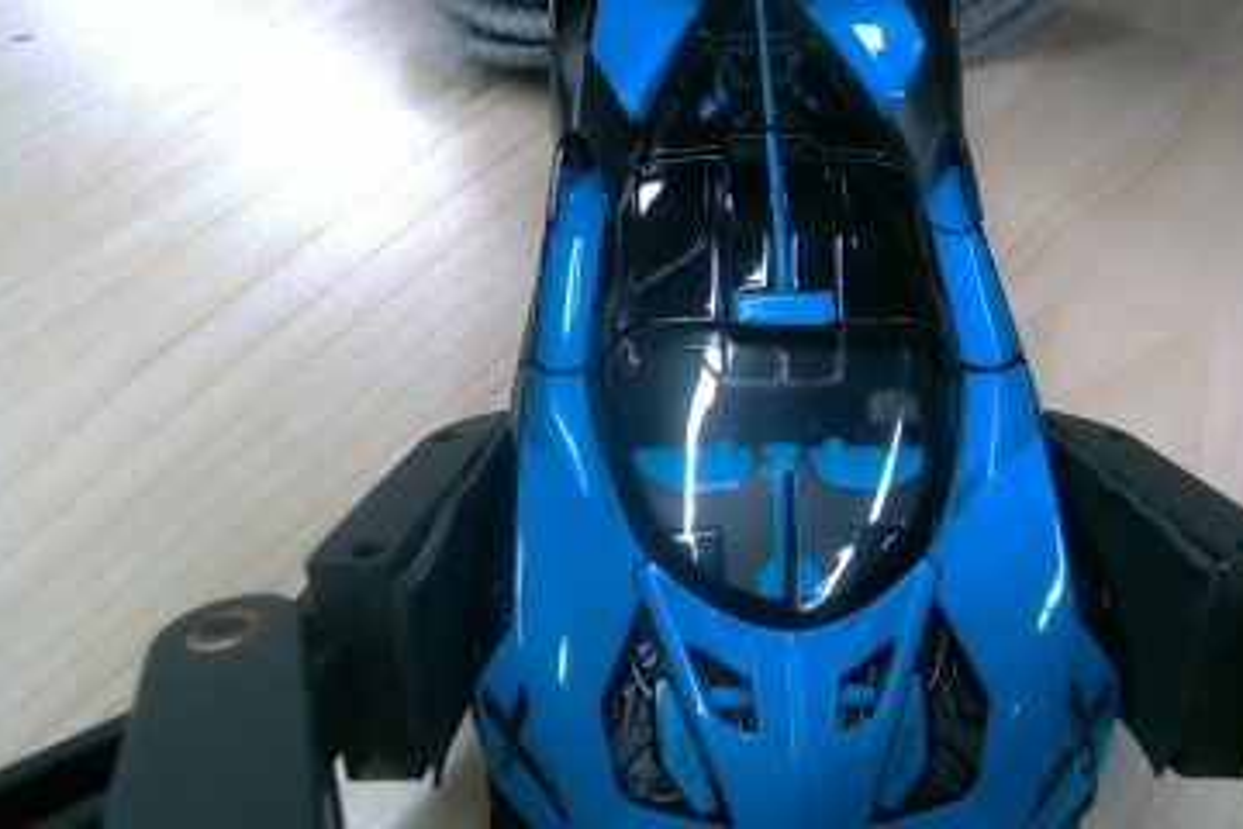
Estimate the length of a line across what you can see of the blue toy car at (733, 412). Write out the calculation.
True size ≈ 5.6 cm
Endpoints: (516, 412), (1037, 412)
Size in the image = 1037 − 516 = 521 px
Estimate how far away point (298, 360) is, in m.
0.123
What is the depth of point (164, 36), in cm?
16.7
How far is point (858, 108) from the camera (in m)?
0.093
